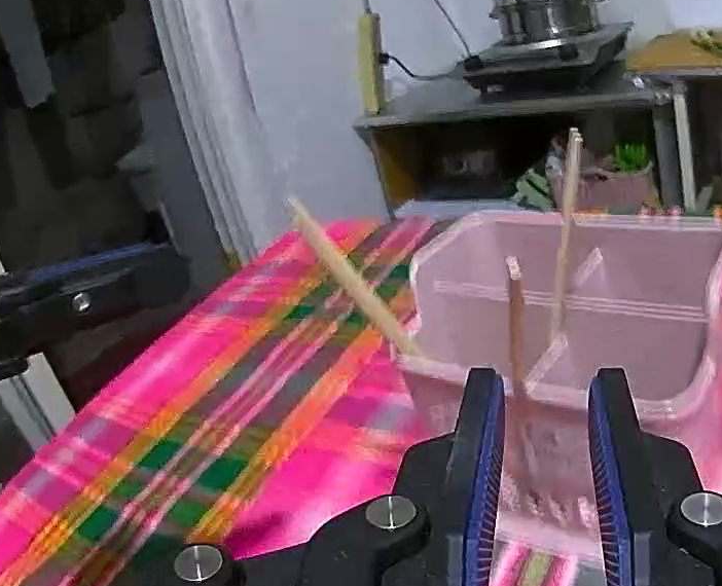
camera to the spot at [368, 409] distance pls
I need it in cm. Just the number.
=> 44.7
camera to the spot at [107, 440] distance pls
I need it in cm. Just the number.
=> 51.1
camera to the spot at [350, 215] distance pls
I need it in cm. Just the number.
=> 149.3
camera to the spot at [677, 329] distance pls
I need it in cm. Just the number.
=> 23.3
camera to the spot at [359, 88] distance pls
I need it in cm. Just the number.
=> 143.1
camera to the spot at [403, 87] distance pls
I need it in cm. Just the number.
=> 153.1
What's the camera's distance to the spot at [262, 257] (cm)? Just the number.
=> 76.9
